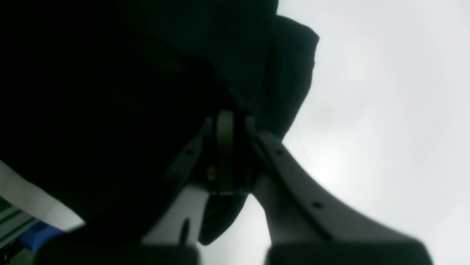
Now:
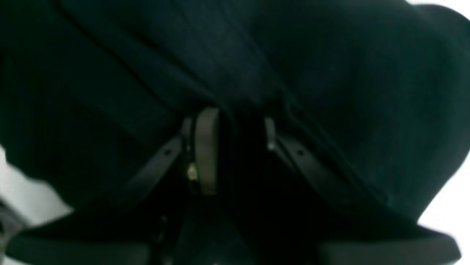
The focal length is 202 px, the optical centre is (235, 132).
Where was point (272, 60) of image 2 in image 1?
[200, 60]
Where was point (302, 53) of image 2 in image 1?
[221, 59]
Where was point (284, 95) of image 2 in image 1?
[207, 86]
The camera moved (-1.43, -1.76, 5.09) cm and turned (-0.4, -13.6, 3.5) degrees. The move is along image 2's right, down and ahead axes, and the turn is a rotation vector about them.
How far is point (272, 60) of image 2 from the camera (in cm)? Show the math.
In image 1: (200, 60)
Lens distortion: small
Corrected for the turn = (200, 60) rotated by (0.4, 13.6, -3.5) degrees = (244, 60)
Parallax in x = 244 - 272 = -28 px
Pixels from centre = 244 - 235 = 9 px
Depth = (focal length · move right - pixels from centre · move ahead) / parallax = (202 · (-1.43) - 9 · 5.09) / (-28) = (-288.86 - 45.81) / (-28) = -334.67 / (-28) = 12.0 cm
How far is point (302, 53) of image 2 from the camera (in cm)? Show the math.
In image 1: (221, 59)
Lens distortion: small
Corrected for the turn = (221, 59) rotated by (0.4, 13.6, -3.5) degrees = (265, 56)
Parallax in x = 265 - 302 = -37 px
Pixels from centre = 265 - 235 = 30 px
Depth = (focal length · move right - pixels from centre · move ahead) / parallax = (202 · (-1.43) - 30 · 5.09) / (-37) = (-288.86 - 152.7) / (-37) = -441.56 / (-37) = 11.9 cm
